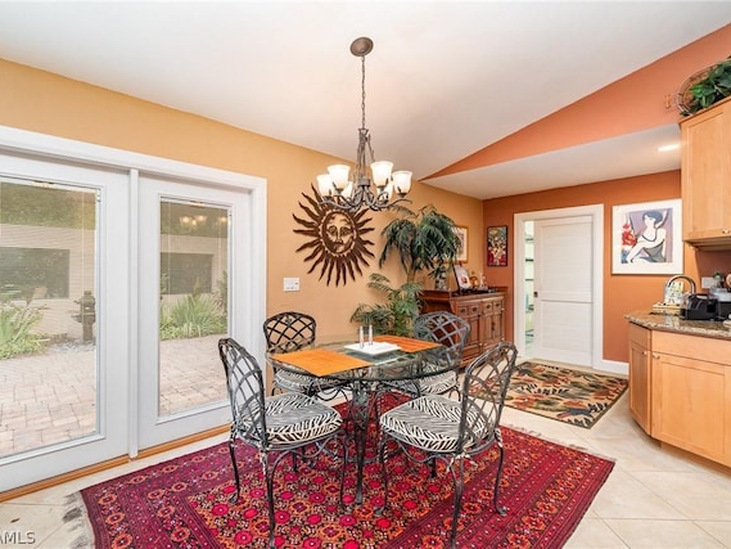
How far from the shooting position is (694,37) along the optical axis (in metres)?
2.71

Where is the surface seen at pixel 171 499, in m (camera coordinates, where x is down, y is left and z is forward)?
(1.25, 1.08, 1.93)

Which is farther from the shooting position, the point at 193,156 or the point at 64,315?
the point at 193,156

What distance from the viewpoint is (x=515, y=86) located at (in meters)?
2.96

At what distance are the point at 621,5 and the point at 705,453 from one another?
2891mm

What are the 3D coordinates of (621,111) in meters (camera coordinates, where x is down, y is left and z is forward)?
(-1.39, -2.17, 3.07)

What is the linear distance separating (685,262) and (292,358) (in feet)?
14.1

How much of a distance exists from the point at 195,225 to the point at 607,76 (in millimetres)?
3612

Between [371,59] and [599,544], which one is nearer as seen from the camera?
[599,544]

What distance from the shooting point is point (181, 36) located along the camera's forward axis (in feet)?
6.60

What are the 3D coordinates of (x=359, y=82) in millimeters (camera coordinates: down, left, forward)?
(-1441, 53, 2653)

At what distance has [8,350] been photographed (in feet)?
6.64

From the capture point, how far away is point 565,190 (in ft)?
16.2

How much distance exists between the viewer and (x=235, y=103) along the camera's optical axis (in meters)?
2.62

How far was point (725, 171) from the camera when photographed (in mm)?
2362

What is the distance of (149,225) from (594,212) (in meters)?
5.06

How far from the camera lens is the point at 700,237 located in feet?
8.29

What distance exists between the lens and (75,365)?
7.34 feet

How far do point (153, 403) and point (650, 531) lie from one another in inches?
120

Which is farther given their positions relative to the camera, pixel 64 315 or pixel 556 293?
pixel 556 293

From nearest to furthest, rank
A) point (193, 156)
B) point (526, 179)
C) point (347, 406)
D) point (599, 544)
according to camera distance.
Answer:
point (599, 544)
point (193, 156)
point (347, 406)
point (526, 179)

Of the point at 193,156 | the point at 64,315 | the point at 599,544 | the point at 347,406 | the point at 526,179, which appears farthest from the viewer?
the point at 526,179

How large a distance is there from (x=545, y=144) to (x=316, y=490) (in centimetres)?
354
